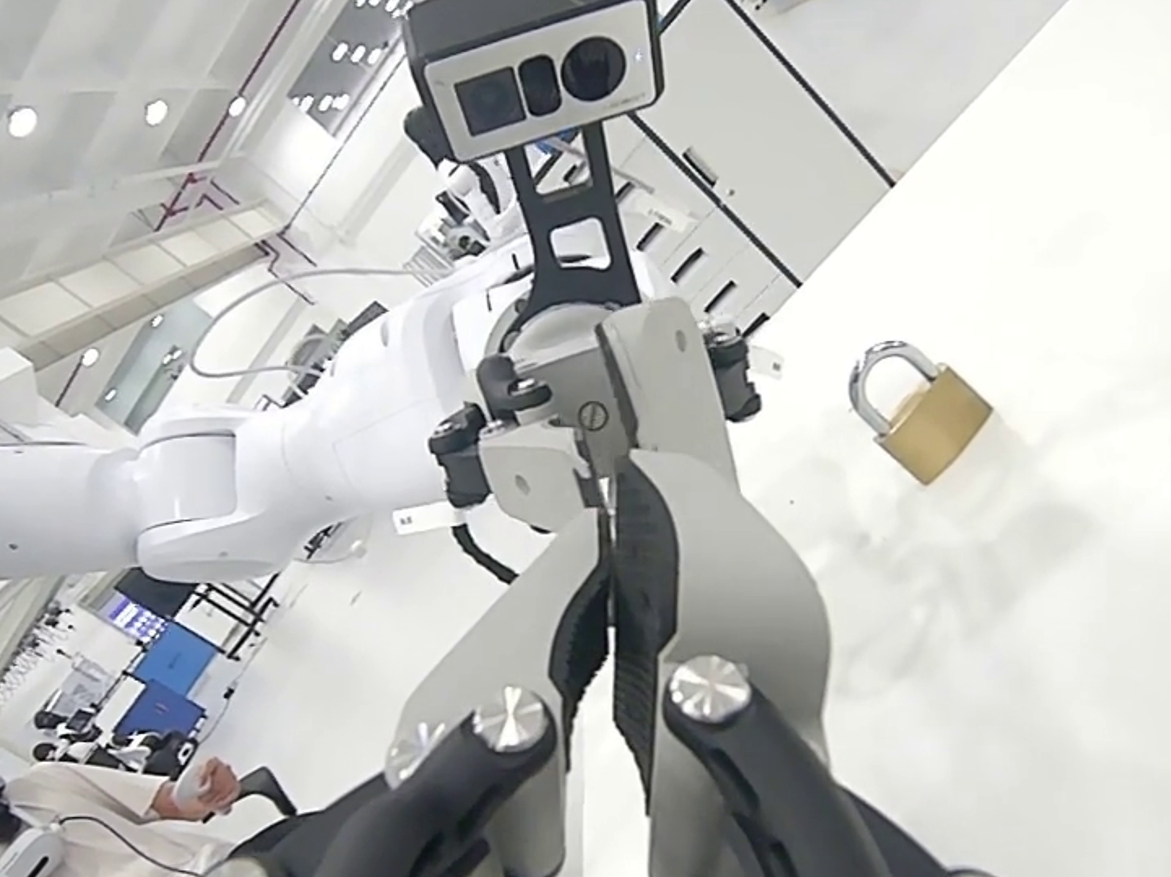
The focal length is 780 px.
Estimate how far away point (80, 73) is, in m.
4.616
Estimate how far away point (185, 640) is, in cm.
487.6
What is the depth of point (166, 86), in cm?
543.4
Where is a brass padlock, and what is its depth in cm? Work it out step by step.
Pixel: (931, 427)
Endpoints: (877, 441), (946, 368)
Size in pixels = √((946 - 877)² + (441 - 368)²) = 100 px
Real size ≈ 4.2 cm
Depth = focal length · real size / size in pixels = 780 · 4.2 / 100 = 32.8 cm
